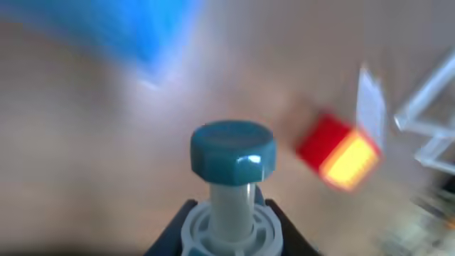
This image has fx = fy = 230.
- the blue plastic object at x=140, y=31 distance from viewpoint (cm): 17
